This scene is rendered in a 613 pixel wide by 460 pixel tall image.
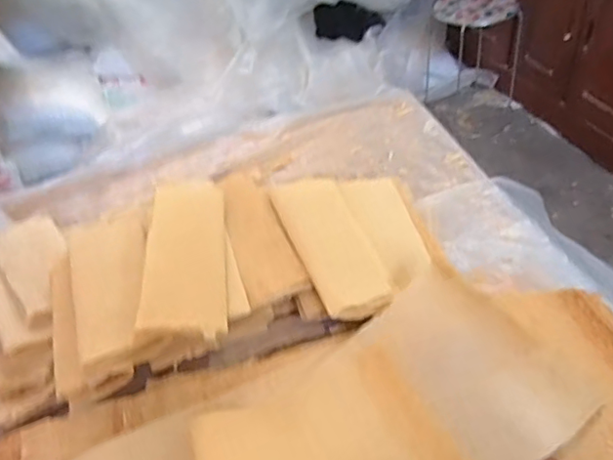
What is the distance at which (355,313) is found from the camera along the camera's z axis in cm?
72.5

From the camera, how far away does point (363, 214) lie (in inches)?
33.70

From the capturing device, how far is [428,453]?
1.826ft

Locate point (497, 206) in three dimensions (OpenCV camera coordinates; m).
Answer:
(0.343, -0.041, 0.977)

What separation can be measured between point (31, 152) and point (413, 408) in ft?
5.525

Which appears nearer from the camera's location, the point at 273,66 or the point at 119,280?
the point at 119,280

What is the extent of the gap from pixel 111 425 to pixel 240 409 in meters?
0.161

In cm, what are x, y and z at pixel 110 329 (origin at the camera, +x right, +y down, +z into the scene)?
(-24.1, 12.5, 69.7)

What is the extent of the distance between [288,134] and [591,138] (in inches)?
43.32

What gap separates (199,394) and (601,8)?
1527 millimetres

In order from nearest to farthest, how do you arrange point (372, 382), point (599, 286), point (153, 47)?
point (372, 382)
point (599, 286)
point (153, 47)

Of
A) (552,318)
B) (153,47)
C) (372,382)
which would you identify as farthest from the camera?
(153,47)

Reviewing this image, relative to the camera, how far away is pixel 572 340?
71.6cm

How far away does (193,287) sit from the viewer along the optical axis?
0.731m

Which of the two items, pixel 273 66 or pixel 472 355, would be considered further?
pixel 273 66

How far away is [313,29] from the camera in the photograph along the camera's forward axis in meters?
2.229

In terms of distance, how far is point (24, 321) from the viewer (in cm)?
80.6

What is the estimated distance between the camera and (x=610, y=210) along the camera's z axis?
62.00 inches

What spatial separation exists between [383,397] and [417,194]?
477 mm

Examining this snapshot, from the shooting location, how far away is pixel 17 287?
0.855 meters

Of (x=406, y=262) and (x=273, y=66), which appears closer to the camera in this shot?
(x=406, y=262)

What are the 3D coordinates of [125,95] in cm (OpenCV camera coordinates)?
(-66.7, -49.7, 210.7)

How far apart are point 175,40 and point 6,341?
5.203 feet
